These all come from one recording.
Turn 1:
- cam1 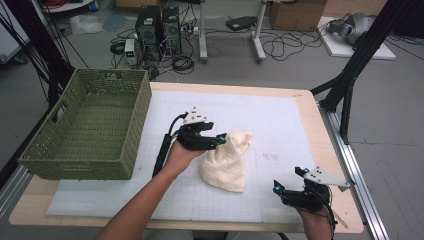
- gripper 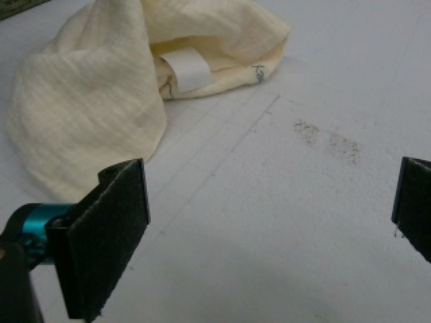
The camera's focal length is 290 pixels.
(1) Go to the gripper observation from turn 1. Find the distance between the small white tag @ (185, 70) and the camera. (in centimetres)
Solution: 23.1 cm
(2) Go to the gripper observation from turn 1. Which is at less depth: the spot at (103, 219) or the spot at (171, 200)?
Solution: the spot at (103, 219)
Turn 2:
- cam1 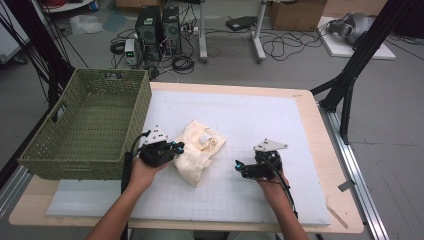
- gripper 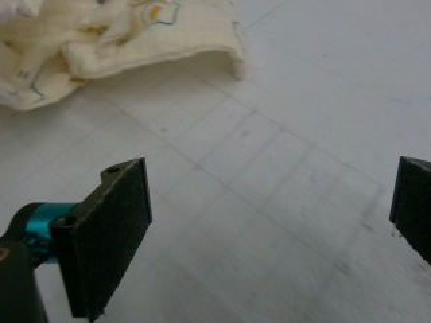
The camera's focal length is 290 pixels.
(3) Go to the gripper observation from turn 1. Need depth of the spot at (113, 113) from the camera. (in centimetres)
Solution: 19.8 cm
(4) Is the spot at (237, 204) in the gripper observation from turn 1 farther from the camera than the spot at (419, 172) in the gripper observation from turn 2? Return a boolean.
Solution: true
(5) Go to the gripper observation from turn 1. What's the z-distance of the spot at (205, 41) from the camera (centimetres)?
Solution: 23.6 cm
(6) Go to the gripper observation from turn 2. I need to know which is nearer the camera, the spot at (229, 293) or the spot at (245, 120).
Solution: the spot at (229, 293)
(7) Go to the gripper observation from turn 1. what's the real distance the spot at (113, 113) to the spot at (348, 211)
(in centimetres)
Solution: 15.8 cm
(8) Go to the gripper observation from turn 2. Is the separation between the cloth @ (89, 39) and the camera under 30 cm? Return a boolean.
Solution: true
